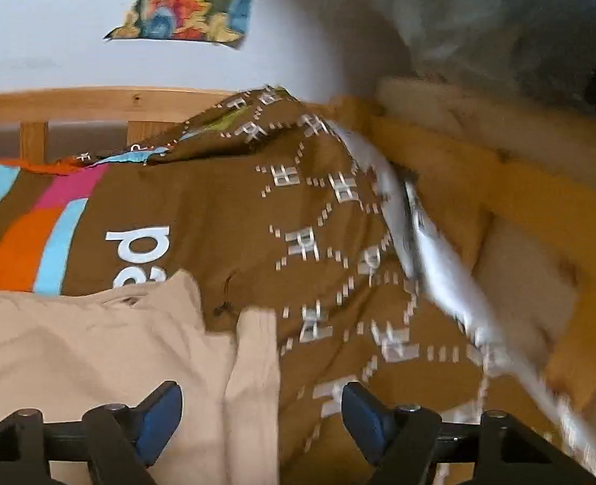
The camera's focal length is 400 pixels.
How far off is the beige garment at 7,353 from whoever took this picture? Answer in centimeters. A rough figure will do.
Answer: It's 19 cm away.
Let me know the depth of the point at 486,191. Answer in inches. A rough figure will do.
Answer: Maybe 13 in.
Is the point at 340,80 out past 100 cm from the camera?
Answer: no
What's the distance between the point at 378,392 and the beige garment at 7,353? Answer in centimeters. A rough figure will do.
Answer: It's about 23 cm.
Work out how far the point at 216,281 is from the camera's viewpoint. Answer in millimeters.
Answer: Depth: 339 mm.
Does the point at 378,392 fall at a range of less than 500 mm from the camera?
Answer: yes
